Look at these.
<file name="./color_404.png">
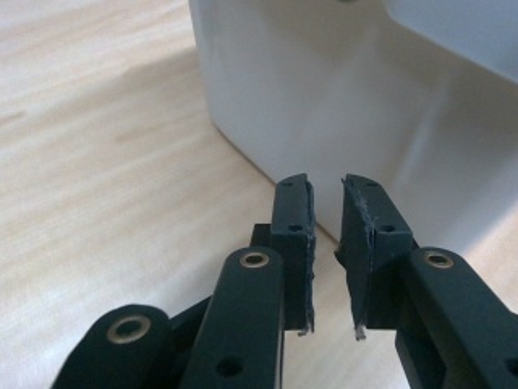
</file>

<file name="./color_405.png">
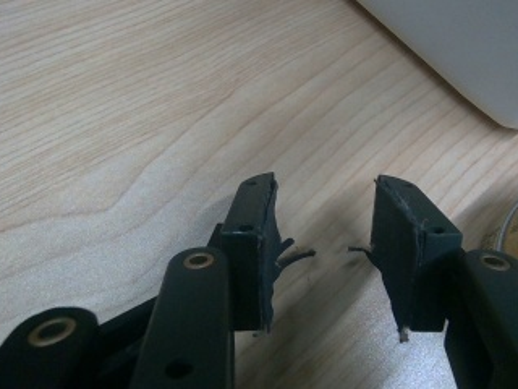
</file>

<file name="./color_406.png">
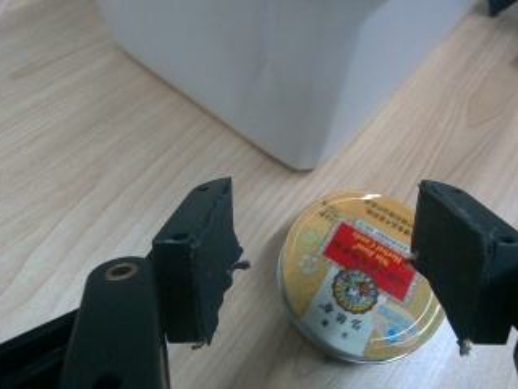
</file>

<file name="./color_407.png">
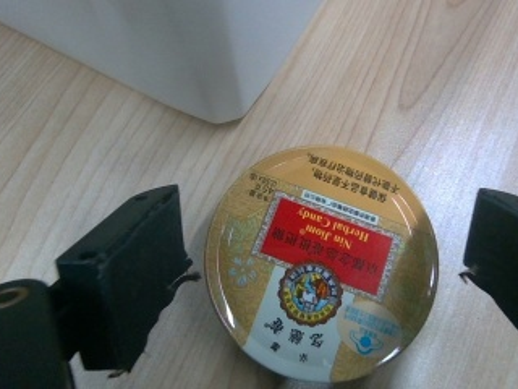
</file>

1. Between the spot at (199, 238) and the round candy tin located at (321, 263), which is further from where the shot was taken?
spot at (199, 238)
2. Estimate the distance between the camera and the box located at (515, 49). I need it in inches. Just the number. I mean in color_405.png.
4.0
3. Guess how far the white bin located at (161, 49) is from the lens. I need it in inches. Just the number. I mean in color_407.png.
3.8
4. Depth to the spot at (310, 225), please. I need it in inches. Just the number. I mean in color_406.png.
5.8
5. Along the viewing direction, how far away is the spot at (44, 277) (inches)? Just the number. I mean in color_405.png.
4.2
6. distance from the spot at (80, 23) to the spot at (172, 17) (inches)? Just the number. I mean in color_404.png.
2.8
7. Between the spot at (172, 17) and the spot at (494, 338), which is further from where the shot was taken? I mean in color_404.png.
spot at (172, 17)
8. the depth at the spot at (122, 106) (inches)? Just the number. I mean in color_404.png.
9.2
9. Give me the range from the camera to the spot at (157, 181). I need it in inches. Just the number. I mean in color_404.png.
7.8
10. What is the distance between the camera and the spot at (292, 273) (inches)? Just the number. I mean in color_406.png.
5.5
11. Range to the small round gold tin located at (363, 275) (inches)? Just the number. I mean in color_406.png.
5.4
